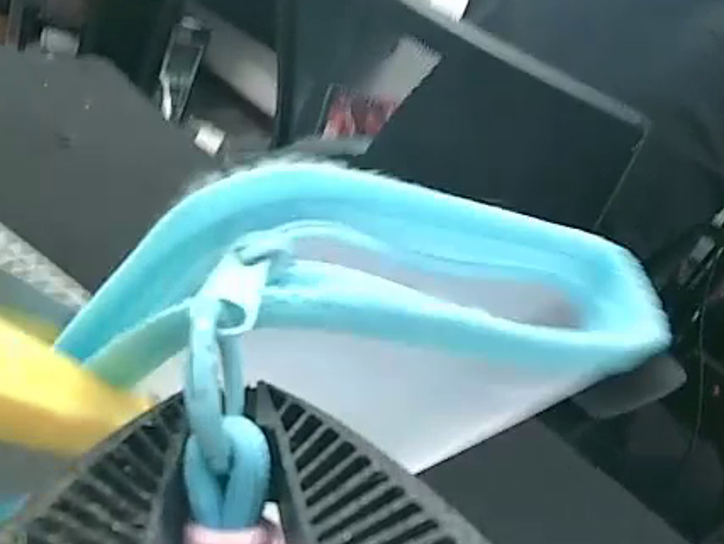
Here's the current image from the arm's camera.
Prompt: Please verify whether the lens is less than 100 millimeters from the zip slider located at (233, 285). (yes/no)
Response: No.

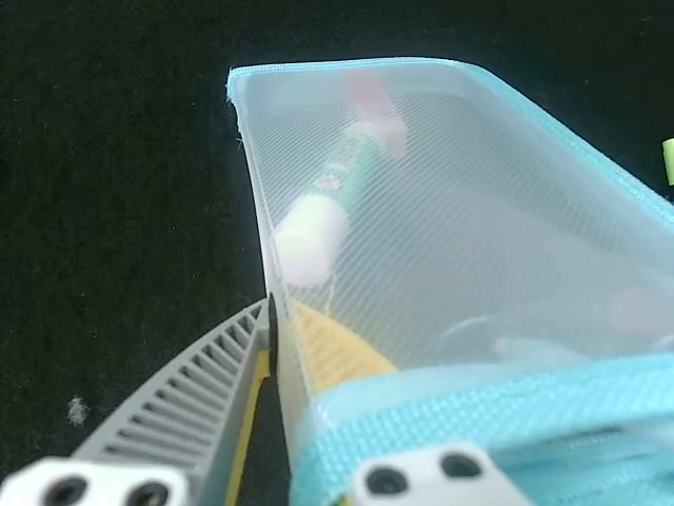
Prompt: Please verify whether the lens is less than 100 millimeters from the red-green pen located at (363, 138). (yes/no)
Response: No.

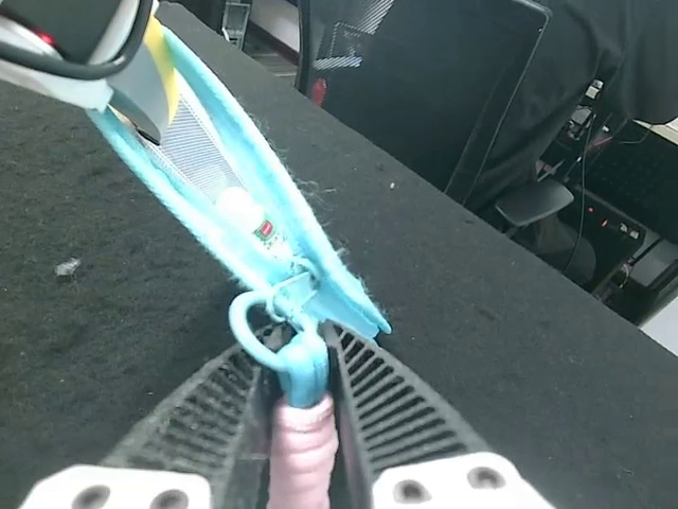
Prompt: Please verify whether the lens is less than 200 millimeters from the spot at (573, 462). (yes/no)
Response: No.

